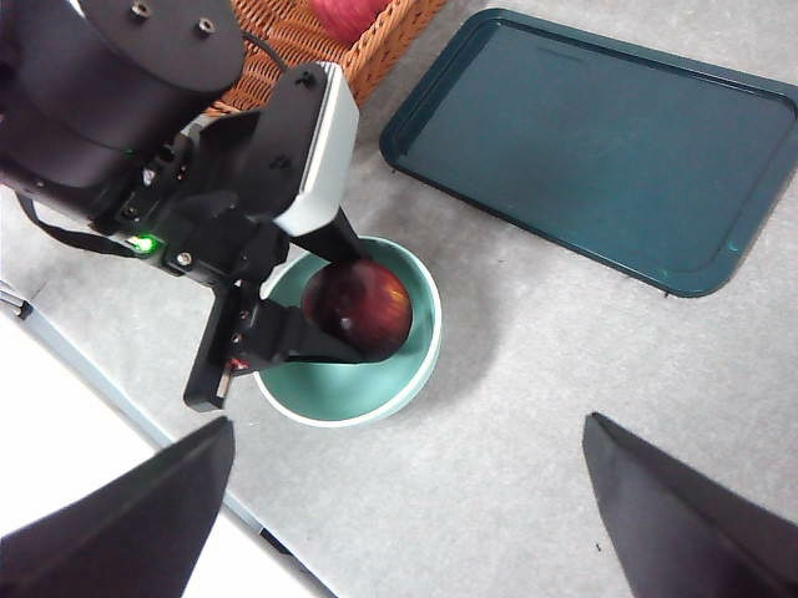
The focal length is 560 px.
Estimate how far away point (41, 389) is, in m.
0.447
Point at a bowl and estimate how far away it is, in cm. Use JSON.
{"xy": [427, 344], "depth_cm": 33.3}
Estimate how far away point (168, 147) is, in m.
0.220
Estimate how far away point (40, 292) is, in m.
0.495
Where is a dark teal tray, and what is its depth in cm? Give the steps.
Location: (597, 137)
Edges: (437, 59), (773, 207)
Size in pixels = √((773 − 437)² + (207 − 59)²) = 367 px
True size ≈ 27.1 cm
Depth = focal length × true size ÷ size in pixels = 560 × 27.1 ÷ 367 = 41.4 cm
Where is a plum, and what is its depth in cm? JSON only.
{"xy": [359, 305], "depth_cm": 29.5}
